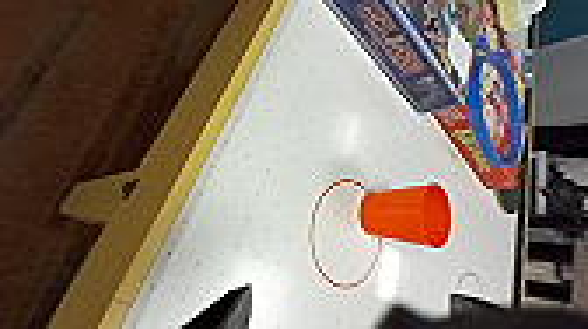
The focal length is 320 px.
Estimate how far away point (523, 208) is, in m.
0.766
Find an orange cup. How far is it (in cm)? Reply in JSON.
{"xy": [404, 215], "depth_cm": 33.7}
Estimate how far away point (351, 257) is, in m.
0.379
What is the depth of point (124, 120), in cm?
92.2
